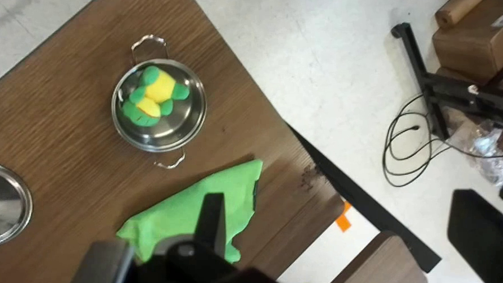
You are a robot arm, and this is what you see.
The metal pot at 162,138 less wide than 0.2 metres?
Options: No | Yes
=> Yes
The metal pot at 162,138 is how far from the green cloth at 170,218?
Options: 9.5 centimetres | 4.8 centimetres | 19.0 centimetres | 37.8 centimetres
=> 9.5 centimetres
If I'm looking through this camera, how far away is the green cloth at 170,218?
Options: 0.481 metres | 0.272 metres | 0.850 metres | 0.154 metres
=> 0.481 metres
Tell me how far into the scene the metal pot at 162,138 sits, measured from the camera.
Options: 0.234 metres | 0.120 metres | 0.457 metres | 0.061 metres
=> 0.457 metres
